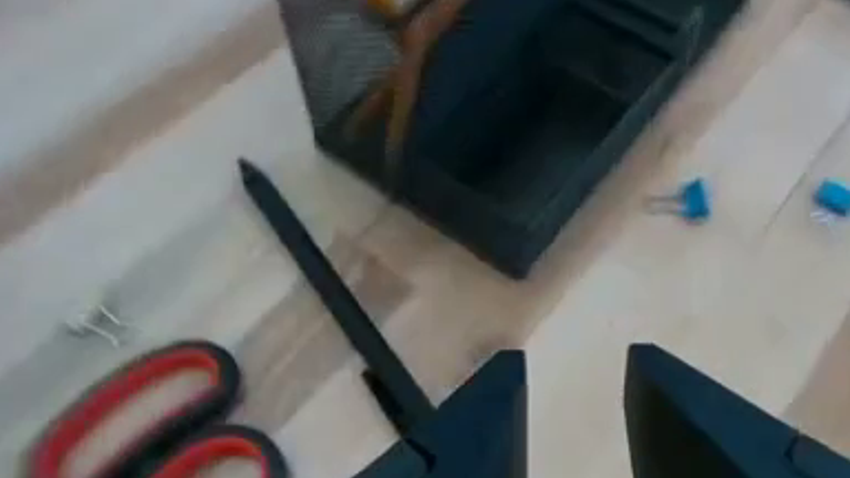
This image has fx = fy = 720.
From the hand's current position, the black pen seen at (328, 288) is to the left.
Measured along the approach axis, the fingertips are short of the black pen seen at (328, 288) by fourteen centimetres.
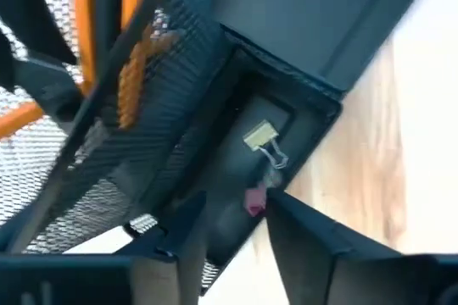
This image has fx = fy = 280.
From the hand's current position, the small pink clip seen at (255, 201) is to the right.
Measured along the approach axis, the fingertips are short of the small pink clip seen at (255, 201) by three centimetres.
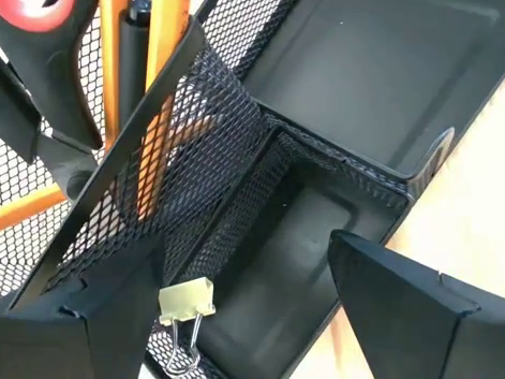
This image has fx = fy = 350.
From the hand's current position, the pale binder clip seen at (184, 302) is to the left.
